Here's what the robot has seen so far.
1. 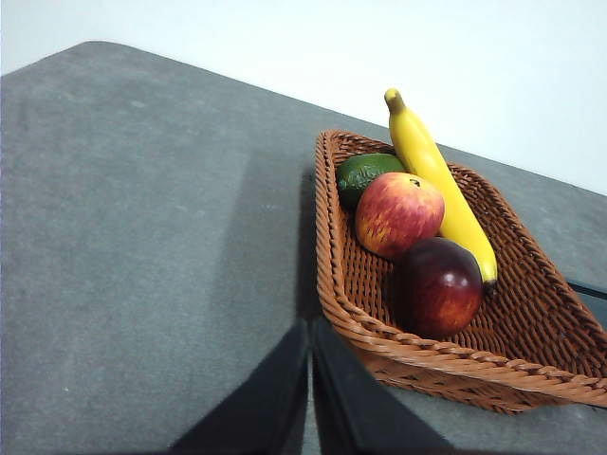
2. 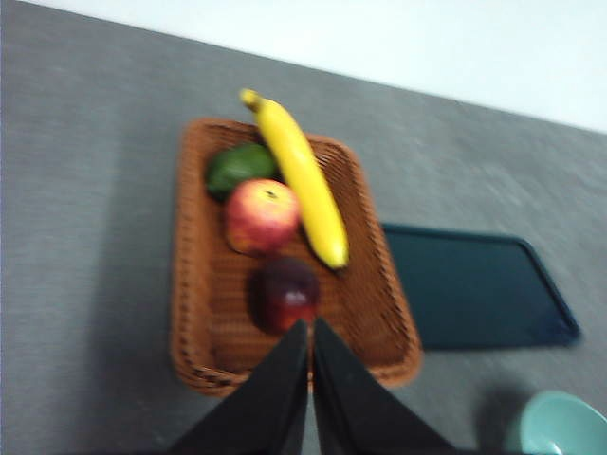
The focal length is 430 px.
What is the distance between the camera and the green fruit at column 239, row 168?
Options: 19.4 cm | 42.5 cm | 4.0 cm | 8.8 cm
42.5 cm
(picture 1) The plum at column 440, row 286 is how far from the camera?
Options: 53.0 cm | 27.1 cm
27.1 cm
